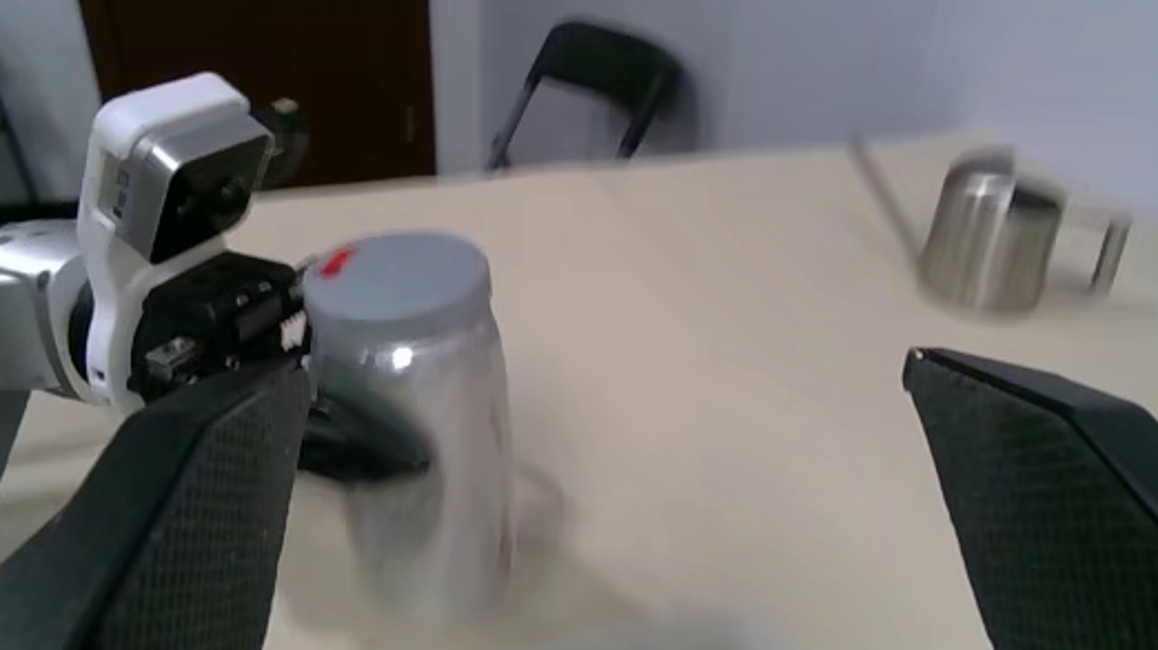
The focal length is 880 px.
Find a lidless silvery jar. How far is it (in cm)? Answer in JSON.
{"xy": [398, 302], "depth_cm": 26.4}
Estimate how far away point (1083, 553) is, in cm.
7.0
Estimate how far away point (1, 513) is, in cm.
37.7
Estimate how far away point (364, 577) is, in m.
0.334
